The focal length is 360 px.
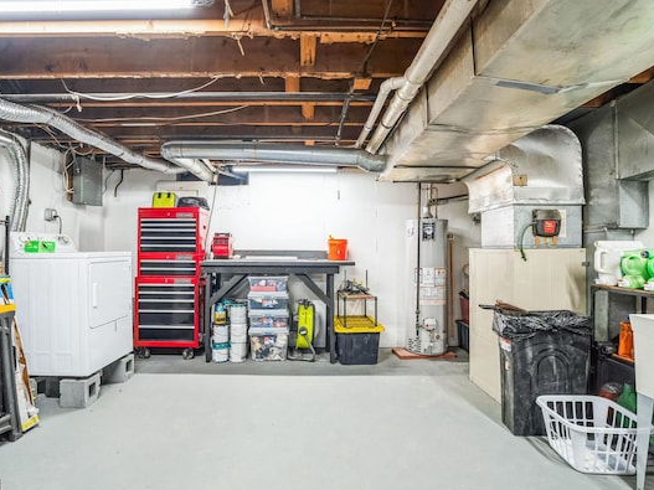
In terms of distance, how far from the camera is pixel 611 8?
1.29m

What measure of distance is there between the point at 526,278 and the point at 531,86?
182cm

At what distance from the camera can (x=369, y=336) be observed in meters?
4.28

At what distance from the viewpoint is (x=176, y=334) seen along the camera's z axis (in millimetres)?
4492

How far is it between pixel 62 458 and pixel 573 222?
13.9 feet

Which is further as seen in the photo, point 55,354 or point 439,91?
point 55,354

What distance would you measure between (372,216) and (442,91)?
3.06m

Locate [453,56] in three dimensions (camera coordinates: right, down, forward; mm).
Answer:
(715, -1072, 2073)

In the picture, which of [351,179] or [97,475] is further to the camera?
[351,179]

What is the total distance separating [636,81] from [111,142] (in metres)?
4.51

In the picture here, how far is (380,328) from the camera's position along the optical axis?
4296 mm

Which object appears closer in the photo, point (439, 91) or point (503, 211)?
point (439, 91)

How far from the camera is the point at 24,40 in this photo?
240 centimetres

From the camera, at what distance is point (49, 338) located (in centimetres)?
297

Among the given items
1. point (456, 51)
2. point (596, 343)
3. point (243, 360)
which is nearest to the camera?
point (456, 51)

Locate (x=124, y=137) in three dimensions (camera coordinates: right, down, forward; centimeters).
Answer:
(-218, -116, 376)

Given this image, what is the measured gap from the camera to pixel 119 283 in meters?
3.55

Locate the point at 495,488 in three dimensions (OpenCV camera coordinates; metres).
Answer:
(0.96, 1.38, 2.10)

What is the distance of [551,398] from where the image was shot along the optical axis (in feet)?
8.54

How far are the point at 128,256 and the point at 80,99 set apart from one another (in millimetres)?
1558

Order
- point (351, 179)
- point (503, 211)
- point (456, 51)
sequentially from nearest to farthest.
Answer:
point (456, 51) → point (503, 211) → point (351, 179)

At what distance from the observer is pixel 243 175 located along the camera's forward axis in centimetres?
512

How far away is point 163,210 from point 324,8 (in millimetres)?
3365
